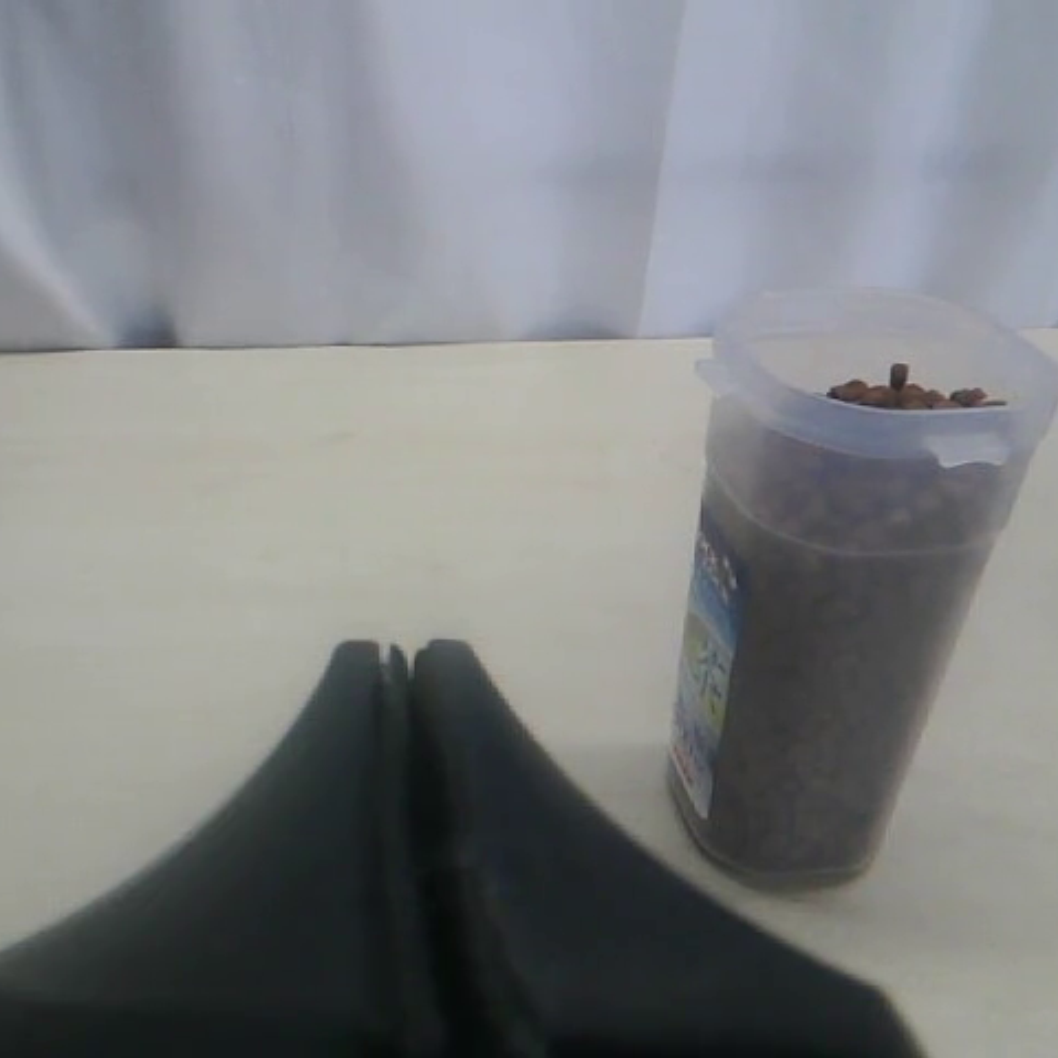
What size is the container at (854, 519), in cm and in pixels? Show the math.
True span ~ 17.5 cm
Edges: (694, 839), (915, 296)
Apparent span = sqrt((915 - 694)**2 + (839 - 296)**2) = 586 px
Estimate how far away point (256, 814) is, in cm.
7.8
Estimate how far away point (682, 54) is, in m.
0.60
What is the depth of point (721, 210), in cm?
65.3
